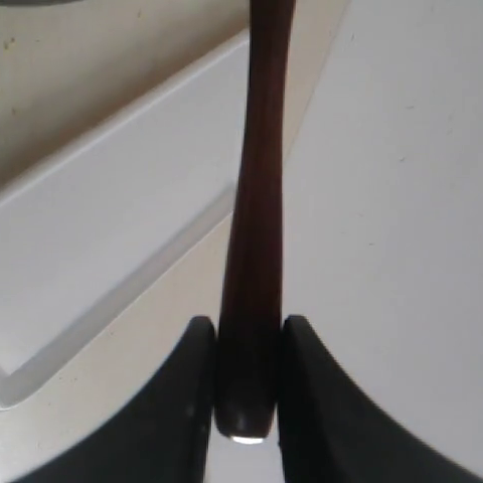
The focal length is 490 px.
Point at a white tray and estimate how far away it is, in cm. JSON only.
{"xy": [52, 257], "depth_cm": 28.2}
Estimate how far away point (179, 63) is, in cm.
27.3
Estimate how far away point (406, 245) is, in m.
0.484
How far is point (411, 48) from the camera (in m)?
0.394
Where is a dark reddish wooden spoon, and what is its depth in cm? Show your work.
Position in the image: (251, 302)
Edges: (232, 218), (282, 221)
Apparent size = √((282 - 232)² + (221 - 218)²) = 50 px
True size ≈ 1.1 cm
Depth = focal length · true size / apparent size = 490 · 1.1 / 50 = 10.8 cm
